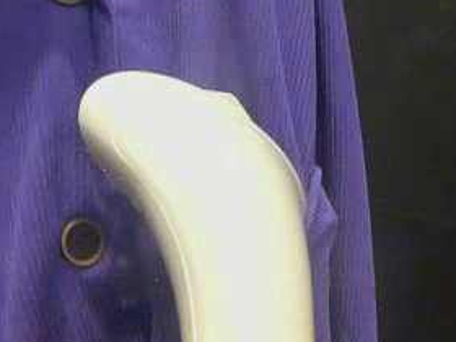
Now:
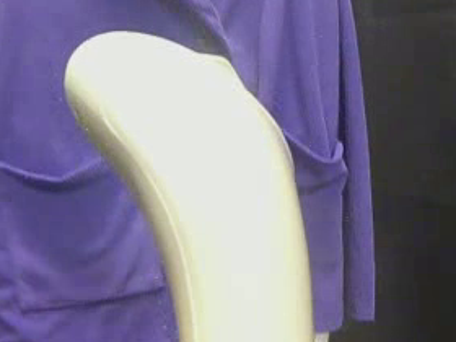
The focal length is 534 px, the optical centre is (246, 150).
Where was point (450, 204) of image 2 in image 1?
[439, 224]
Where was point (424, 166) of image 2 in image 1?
[401, 176]
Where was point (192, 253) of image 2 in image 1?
moved
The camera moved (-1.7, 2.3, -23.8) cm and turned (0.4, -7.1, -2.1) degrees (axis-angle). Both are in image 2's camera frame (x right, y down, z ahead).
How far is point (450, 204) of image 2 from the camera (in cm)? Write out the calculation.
Match in image 1: (439, 224)
Lens distortion: too large to triangulate
Depth ≈ 89.2 cm
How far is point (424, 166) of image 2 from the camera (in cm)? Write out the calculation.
Match in image 1: (401, 176)
Lens distortion: too large to triangulate
Depth ≈ 94.6 cm
